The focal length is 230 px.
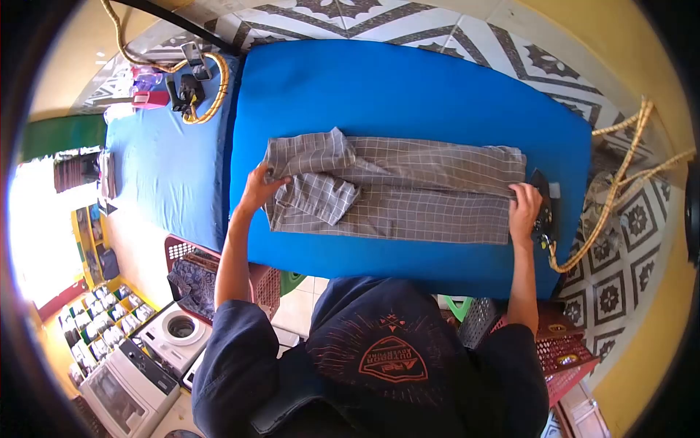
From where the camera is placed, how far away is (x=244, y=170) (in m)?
0.594

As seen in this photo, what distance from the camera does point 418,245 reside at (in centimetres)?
57.7

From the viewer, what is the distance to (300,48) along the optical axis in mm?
489

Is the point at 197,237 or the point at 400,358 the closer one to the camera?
the point at 400,358

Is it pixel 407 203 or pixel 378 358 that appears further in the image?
pixel 407 203

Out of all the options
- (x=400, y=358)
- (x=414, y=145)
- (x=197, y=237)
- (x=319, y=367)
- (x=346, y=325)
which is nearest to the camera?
(x=319, y=367)

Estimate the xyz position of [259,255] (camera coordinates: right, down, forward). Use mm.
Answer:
(-275, 113, 644)

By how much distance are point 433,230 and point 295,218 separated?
370 mm

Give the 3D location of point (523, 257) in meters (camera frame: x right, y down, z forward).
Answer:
(0.381, 0.089, 0.384)

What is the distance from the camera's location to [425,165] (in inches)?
17.80

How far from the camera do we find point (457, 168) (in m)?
0.447

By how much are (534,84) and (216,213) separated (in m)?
1.073

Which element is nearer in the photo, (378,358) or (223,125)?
(378,358)

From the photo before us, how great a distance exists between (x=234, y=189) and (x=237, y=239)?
0.885ft

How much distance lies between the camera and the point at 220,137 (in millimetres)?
586

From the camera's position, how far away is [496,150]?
1.451 feet

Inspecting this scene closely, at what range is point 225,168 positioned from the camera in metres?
0.613

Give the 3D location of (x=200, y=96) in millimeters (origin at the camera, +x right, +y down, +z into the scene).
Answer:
(-503, -399, 544)

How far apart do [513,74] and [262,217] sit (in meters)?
0.830

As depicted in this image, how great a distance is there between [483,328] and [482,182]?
0.622 m

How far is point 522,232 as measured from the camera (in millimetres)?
396

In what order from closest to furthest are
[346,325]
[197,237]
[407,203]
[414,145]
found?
[346,325]
[414,145]
[407,203]
[197,237]

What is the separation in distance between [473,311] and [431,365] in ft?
2.740
